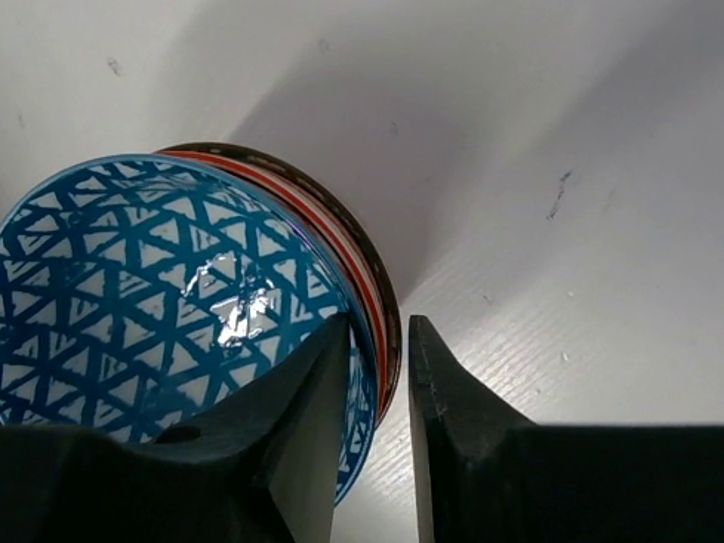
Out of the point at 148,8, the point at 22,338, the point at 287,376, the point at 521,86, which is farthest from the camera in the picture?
the point at 148,8

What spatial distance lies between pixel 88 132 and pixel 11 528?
24.5 centimetres

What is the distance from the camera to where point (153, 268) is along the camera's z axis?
19.6 cm

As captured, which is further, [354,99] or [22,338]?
[354,99]

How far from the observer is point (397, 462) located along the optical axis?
0.255m

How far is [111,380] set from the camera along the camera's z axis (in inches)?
7.79

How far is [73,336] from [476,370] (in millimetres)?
145

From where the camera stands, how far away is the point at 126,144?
245 millimetres

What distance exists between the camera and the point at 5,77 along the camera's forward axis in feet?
0.819

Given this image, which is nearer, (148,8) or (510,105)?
(510,105)

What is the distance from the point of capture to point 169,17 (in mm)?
224

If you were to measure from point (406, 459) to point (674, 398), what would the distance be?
11.2 cm

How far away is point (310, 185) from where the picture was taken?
0.171 meters

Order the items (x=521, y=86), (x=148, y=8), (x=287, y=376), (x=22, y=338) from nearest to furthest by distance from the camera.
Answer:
(x=287, y=376)
(x=22, y=338)
(x=521, y=86)
(x=148, y=8)

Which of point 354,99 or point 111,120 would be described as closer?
point 354,99

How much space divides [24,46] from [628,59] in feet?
0.770

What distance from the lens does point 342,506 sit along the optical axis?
0.270 metres

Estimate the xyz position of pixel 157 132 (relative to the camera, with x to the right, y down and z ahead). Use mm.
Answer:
(-83, -57, 240)

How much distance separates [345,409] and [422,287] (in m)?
0.076

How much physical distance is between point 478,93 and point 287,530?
16.3cm

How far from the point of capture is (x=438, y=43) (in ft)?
0.661

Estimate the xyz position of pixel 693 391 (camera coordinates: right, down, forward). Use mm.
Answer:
(125, 45, 212)

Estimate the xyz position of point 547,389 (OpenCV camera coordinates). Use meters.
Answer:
(0.073, 0.047, 0.228)
